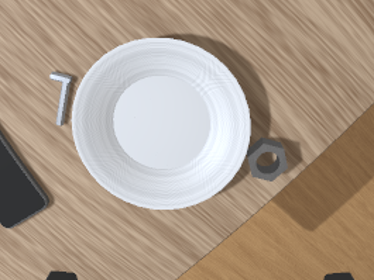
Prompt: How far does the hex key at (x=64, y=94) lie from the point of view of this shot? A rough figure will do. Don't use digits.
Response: Thirty-four centimetres.

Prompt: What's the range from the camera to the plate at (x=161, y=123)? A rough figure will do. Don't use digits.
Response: Thirty-four centimetres.

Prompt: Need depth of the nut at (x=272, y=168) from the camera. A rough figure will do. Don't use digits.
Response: Thirty-four centimetres.

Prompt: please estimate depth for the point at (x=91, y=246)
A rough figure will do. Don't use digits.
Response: Forty centimetres.

